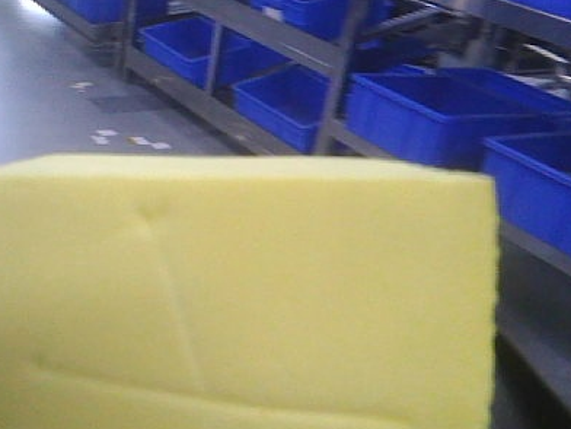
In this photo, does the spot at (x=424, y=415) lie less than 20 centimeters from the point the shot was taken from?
Yes
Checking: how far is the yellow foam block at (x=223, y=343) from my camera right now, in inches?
3.2 inches
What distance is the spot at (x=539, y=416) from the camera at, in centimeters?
9.6 centimeters
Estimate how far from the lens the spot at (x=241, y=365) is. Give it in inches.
3.3 inches
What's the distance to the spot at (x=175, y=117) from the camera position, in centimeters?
283.4 centimeters
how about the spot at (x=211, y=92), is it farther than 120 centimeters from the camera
Yes
